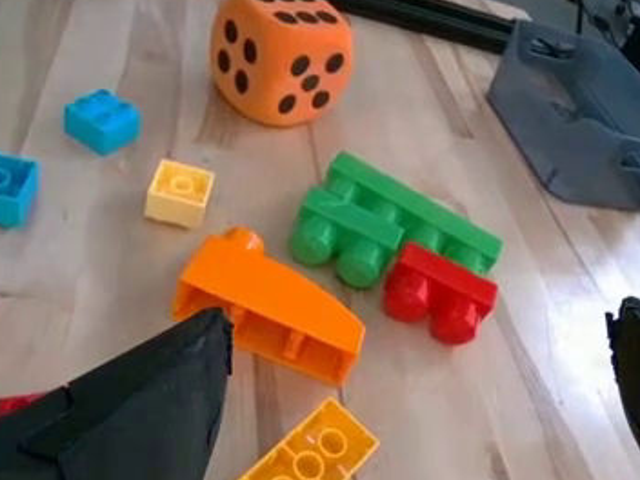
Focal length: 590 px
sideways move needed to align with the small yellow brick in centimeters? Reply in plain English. It's 12.4 centimetres to the left.
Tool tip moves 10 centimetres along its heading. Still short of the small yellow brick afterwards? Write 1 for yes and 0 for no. 1
